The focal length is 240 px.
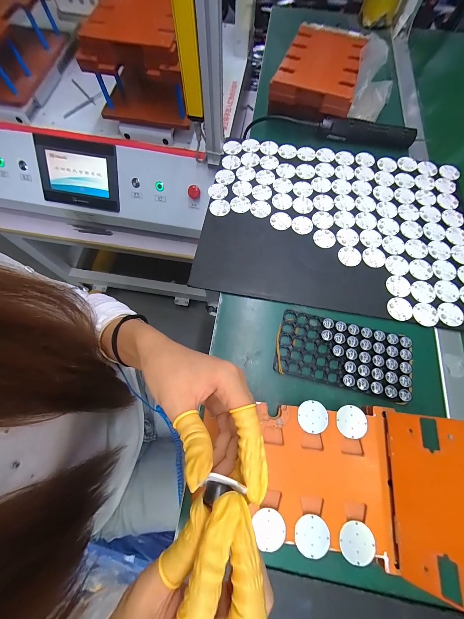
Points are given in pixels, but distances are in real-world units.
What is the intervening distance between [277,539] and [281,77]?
0.769m

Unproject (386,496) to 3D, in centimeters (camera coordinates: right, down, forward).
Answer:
(18.5, 22.4, 28.8)

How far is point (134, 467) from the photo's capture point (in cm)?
44.7

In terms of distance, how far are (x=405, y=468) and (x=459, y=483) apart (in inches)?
1.77

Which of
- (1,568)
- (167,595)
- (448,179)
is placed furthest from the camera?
(448,179)

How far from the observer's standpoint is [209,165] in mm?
530

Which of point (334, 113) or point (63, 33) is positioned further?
point (63, 33)

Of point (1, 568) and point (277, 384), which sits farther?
point (277, 384)

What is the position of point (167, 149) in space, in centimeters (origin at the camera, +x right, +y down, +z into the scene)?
(-14.8, -36.9, 55.5)

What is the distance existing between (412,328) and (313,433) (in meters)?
0.235

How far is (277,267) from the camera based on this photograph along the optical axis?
1.400 feet

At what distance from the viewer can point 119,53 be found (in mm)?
425

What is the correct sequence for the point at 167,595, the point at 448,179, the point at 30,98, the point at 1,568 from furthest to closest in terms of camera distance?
1. the point at 30,98
2. the point at 448,179
3. the point at 1,568
4. the point at 167,595

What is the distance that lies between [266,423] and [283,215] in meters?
0.359

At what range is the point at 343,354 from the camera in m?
0.362

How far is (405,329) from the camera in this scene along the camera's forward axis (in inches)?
15.08

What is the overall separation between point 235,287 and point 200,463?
29.1 centimetres

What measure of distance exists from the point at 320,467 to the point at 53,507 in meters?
0.287

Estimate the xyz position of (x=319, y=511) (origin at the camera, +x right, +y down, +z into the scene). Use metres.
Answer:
(0.103, 0.237, 0.283)

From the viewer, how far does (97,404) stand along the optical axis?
0.933 ft

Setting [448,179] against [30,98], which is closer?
[448,179]

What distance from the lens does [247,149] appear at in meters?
0.511

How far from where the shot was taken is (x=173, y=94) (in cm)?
50.0
